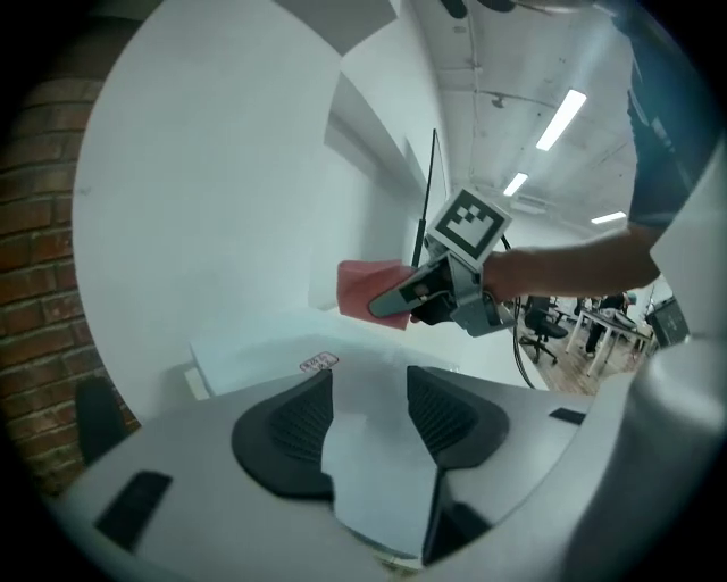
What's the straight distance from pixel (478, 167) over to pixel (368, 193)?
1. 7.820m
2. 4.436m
2.
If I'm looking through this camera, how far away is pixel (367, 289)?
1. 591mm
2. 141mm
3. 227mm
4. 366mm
3.
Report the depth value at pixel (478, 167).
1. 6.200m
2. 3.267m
2.
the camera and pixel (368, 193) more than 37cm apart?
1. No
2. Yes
2.
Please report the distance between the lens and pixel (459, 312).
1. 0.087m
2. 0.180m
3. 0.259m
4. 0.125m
2.
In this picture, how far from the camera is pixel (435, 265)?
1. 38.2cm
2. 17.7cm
2.
